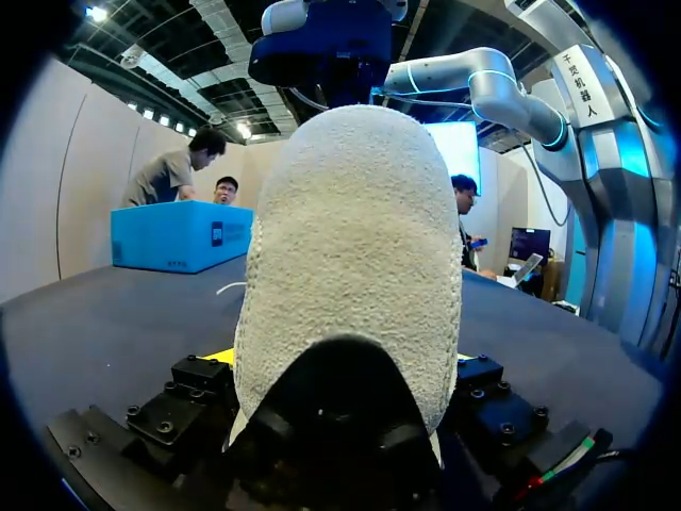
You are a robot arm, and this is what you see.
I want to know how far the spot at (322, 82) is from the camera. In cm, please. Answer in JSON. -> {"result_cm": 15.5}
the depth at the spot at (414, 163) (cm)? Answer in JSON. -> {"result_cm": 6.6}
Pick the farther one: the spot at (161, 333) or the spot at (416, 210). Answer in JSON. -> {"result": "spot at (161, 333)"}
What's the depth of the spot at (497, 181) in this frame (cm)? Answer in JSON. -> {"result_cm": 199.2}
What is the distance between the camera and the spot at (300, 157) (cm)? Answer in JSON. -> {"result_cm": 6.7}
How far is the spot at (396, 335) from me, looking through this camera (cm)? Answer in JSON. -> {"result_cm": 5.3}
